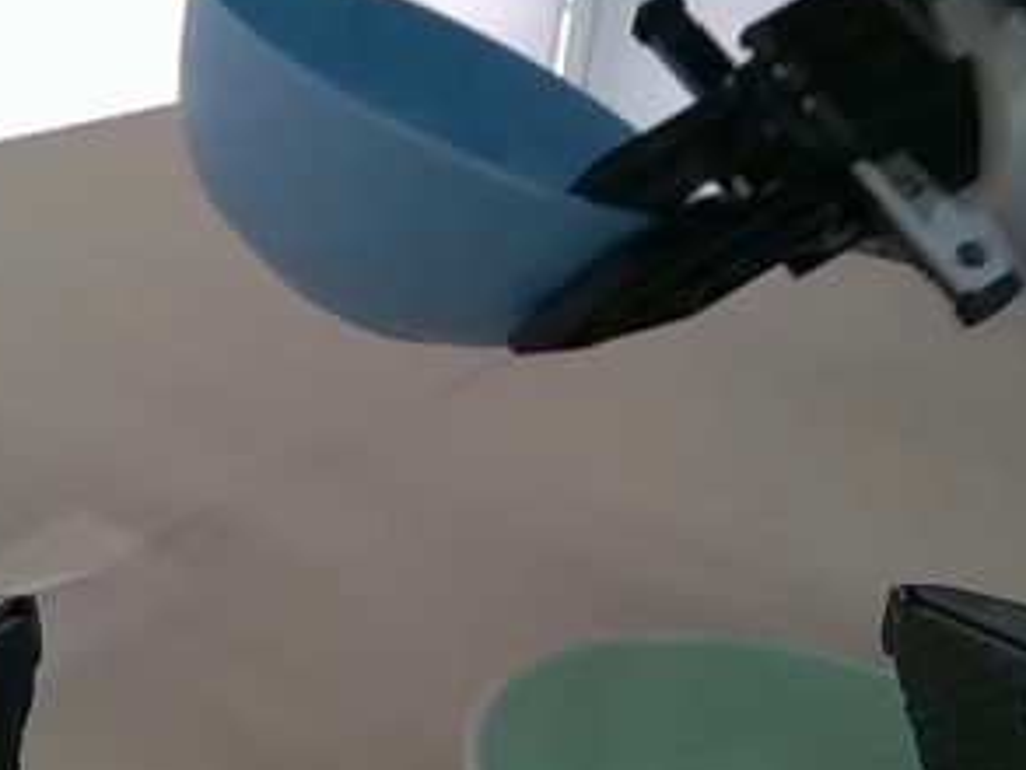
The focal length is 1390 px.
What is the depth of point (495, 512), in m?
0.45
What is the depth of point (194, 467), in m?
0.46
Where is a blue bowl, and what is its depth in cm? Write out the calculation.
Location: (383, 152)
Edges: (184, 69), (589, 260)
Span in the image = sqrt((589 - 184)^2 + (260 - 69)^2) = 448 px
Physical span ≈ 9.9 cm
Depth = focal length * physical span / span in the image = 1390 * 9.9 / 448 = 30.7 cm
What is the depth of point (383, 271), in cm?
30.3
